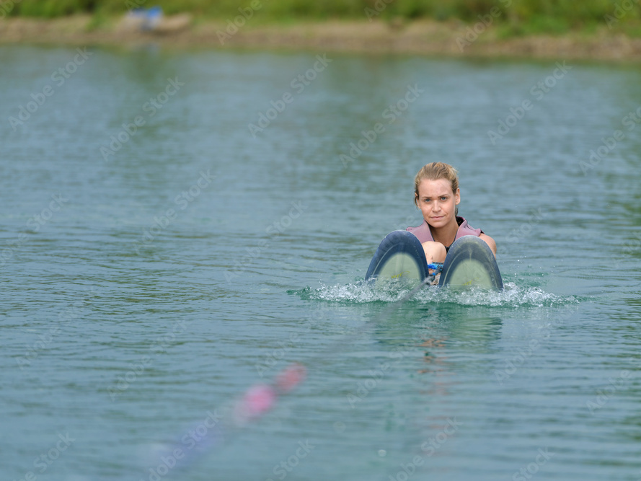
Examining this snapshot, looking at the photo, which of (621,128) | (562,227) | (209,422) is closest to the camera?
(209,422)

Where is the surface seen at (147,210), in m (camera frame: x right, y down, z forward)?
(-2.41, -0.42, 29.62)

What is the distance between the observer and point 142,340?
17.0 metres

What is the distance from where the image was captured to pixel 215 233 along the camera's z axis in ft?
88.2

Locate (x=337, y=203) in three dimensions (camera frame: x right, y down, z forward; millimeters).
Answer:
(245, -543, 31359)

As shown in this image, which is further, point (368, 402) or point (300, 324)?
point (300, 324)

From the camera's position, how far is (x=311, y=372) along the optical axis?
51.0 ft

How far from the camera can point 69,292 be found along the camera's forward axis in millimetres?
20122

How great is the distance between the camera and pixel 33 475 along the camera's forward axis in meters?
12.0

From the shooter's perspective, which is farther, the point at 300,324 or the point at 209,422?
the point at 300,324

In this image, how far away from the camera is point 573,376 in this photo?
1553 cm

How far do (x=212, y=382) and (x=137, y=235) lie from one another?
1137 centimetres

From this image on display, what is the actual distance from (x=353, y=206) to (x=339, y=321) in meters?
12.7

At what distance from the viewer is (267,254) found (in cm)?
2432

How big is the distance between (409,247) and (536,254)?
610 centimetres

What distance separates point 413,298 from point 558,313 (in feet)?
4.35

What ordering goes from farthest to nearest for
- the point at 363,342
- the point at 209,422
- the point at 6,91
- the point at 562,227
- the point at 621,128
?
the point at 6,91, the point at 621,128, the point at 562,227, the point at 363,342, the point at 209,422

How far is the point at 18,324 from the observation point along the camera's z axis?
58.5 feet

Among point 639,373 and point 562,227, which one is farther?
point 562,227

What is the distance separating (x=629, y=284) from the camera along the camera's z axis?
21.6 metres

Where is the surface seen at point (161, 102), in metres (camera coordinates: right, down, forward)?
(-4.55, -3.97, 60.99)

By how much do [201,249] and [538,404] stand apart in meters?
10.9

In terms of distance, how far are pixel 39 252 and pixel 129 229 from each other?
3098mm
